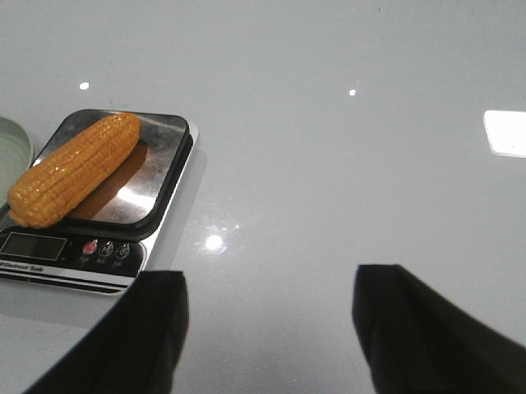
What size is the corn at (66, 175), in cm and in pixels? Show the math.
Actual size: about 13.3 cm
Edges: (14, 220), (136, 115)
Size in the image = sqrt((136 - 14)^2 + (220 - 115)^2) = 161 px
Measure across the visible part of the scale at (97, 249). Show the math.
Actual size: about 17.7 cm
Edges: (29, 281), (191, 152)
Size in the image = sqrt((191 - 29)^2 + (281 - 152)^2) = 207 px
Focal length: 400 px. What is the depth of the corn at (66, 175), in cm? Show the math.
Depth = focal length * actual size / size in the image = 400 * 13.3 / 161 = 33.0 cm
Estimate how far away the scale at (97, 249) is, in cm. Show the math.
Depth = focal length * actual size / size in the image = 400 * 17.7 / 207 = 34.2 cm
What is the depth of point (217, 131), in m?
0.457
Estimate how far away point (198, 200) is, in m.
0.393
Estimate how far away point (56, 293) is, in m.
0.341
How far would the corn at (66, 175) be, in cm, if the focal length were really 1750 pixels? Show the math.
Depth = focal length * actual size / size in the image = 1750 * 13.3 / 161 = 144.6 cm
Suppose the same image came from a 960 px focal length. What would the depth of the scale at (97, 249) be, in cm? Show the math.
Depth = focal length * actual size / size in the image = 960 * 17.7 / 207 = 82.1 cm
